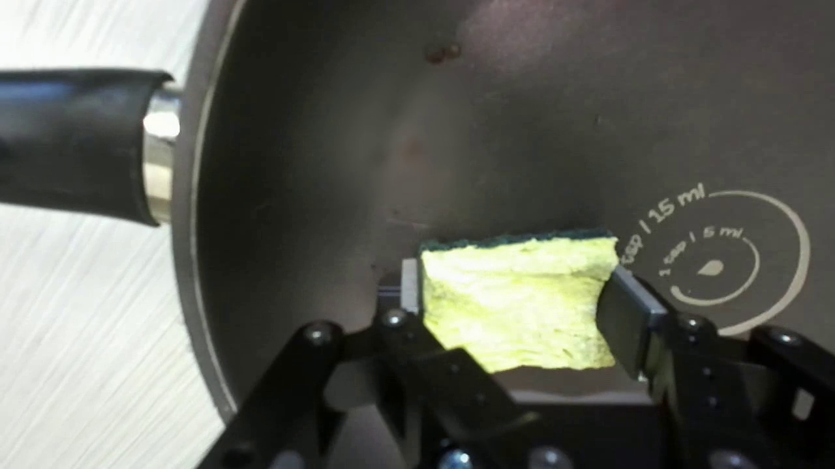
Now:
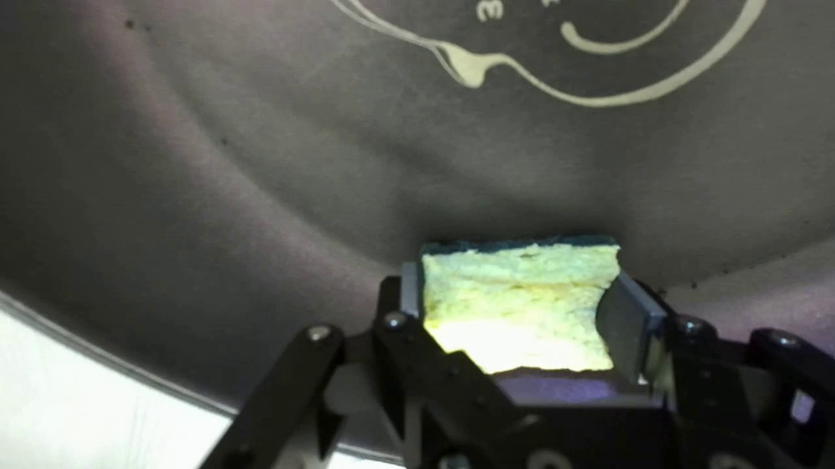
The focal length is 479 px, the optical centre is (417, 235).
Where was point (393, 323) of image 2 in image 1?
on the gripper
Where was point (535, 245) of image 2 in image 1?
moved
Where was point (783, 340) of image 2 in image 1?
on the gripper
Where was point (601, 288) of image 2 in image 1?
moved
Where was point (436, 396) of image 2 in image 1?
on the gripper
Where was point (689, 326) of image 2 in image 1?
on the gripper
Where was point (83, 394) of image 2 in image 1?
out of view
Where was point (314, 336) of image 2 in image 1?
on the gripper
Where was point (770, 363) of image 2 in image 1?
on the gripper
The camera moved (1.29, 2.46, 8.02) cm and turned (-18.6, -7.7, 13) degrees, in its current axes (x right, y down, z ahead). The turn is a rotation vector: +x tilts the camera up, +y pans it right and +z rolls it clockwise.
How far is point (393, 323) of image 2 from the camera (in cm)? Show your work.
In image 1: it moves with the camera, so can't triangulate
Estimated depth ≈ 12.1 cm
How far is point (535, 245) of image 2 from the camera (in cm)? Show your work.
In image 1: it moved, so can't triangulate
Estimated depth ≈ 15.1 cm
